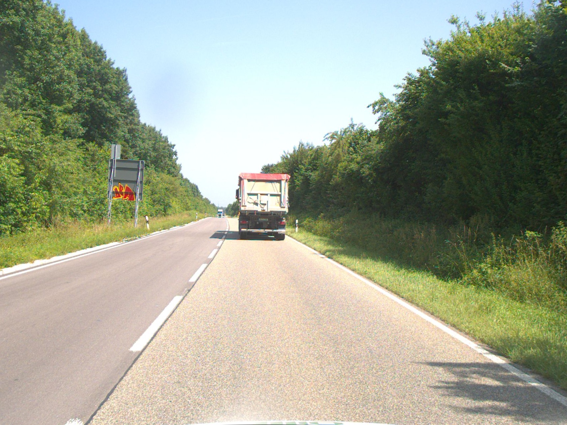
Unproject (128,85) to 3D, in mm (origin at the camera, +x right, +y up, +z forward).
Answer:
(-18894, 14707, 69042)

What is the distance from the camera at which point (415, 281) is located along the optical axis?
12358 millimetres

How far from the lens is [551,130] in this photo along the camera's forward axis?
15.1 m

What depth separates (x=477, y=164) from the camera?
18.0 meters

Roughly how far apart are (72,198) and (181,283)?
917 inches

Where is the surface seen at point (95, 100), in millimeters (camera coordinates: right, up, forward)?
(-20541, 11619, 61831)

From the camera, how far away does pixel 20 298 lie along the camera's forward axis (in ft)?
31.1

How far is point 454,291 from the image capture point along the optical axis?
11008 mm

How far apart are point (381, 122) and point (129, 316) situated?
21440 mm

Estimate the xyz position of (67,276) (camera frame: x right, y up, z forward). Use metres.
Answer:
(-4.73, -1.34, 12.42)

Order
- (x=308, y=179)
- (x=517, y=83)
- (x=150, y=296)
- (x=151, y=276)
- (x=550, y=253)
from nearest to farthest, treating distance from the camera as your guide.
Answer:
(x=150, y=296) → (x=550, y=253) → (x=151, y=276) → (x=517, y=83) → (x=308, y=179)

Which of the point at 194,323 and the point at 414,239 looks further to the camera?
the point at 414,239

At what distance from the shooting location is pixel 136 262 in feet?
52.8

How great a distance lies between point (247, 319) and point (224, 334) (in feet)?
3.39

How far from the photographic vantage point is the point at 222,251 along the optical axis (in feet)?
69.8

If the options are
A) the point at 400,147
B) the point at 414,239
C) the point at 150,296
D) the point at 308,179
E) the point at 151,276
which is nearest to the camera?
the point at 150,296

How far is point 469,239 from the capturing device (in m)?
16.4

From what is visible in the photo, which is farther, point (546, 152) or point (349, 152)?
point (349, 152)

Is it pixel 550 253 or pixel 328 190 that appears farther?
pixel 328 190

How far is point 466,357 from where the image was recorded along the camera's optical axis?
20.5 ft

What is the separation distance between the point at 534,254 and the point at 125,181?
29.2 meters

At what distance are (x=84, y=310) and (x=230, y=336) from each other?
277 cm

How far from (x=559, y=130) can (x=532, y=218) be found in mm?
2361
